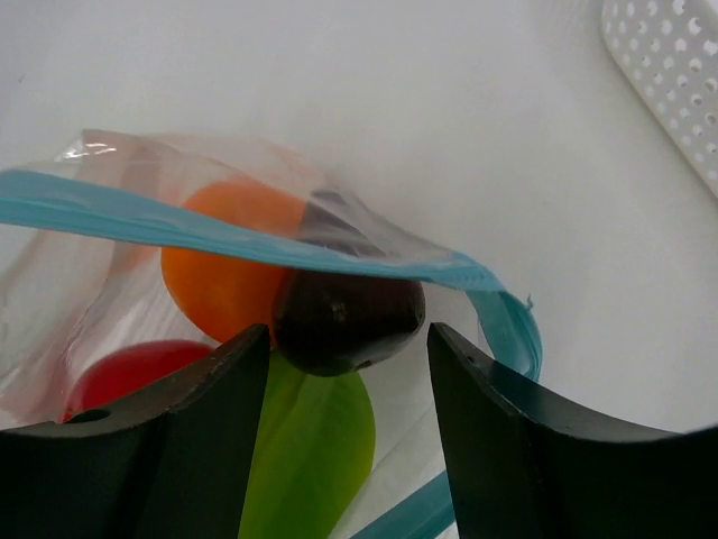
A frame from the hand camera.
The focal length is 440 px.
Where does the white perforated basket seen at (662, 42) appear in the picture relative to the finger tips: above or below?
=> Above.
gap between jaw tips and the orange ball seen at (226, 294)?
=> 5.7 cm.
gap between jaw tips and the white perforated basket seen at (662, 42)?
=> 20.5 cm.
